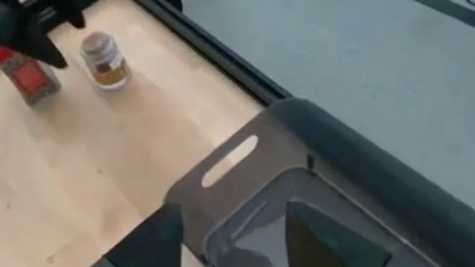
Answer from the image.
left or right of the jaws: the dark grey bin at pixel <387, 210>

Looks like right.

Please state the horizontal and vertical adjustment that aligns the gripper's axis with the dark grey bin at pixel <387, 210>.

You'd move 13.7 centimetres to the right and 10.3 centimetres down.

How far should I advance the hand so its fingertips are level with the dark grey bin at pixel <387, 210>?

Something like 18.5 centimetres.

